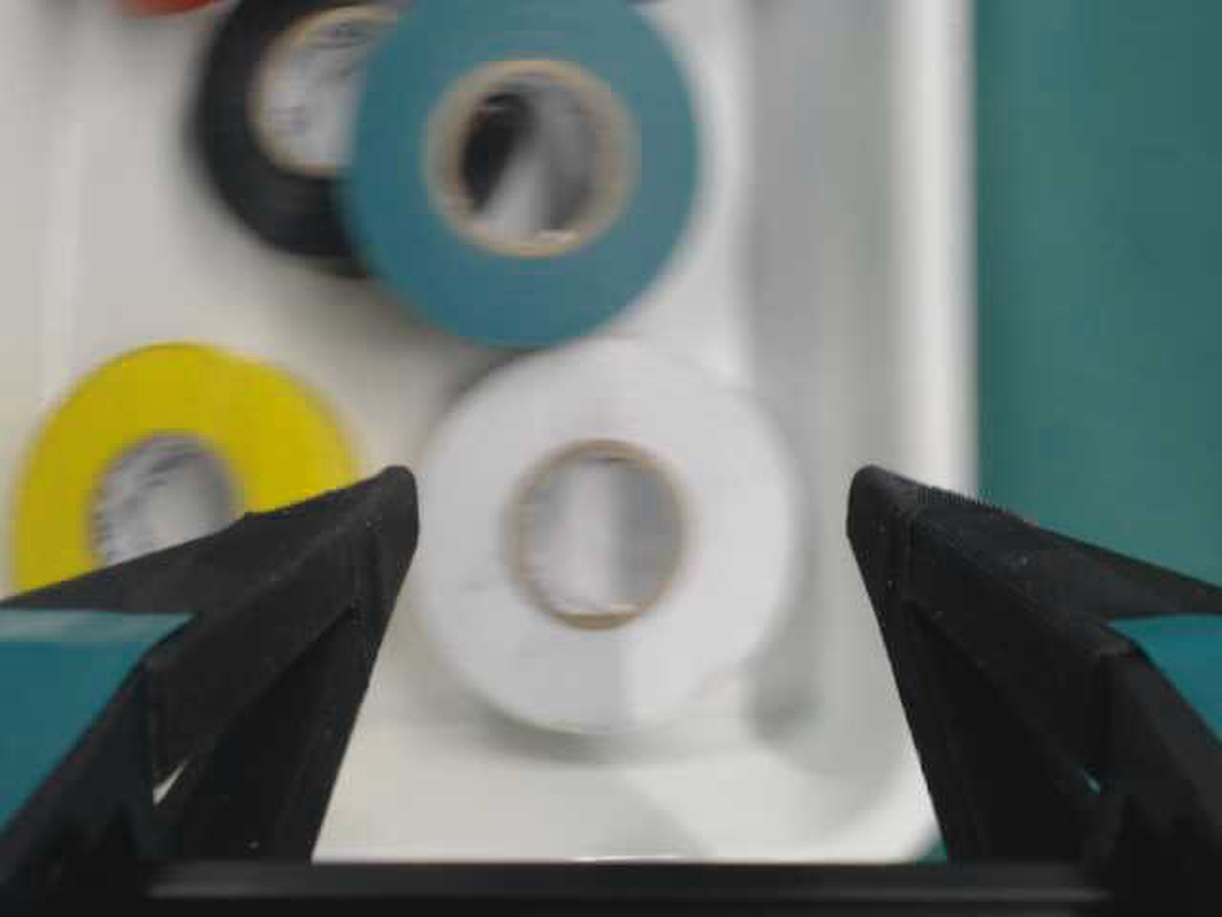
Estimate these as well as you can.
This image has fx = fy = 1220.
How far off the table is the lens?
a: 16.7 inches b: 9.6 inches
b
